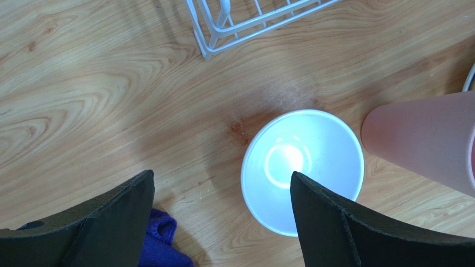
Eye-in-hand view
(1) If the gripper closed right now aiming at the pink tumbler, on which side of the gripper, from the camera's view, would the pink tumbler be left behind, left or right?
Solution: right
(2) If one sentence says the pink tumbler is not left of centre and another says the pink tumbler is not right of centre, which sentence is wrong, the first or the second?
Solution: the second
